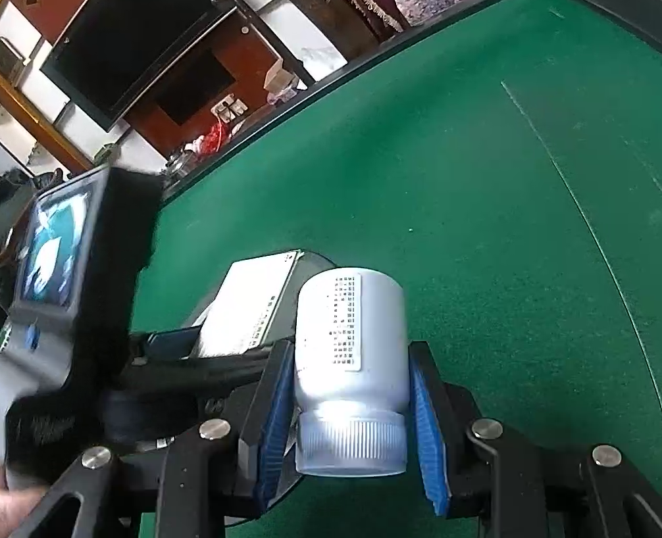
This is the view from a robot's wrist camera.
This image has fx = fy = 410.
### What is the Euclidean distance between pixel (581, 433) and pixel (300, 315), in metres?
Best guess: 0.120m.

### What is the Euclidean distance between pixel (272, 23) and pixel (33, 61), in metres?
Best guess: 1.680m.

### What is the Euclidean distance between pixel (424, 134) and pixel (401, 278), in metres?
Best guess: 0.142m.

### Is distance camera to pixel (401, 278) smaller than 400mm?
yes

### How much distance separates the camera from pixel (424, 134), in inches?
That's 12.4in.

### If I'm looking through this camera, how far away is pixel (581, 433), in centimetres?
13.0cm or so.

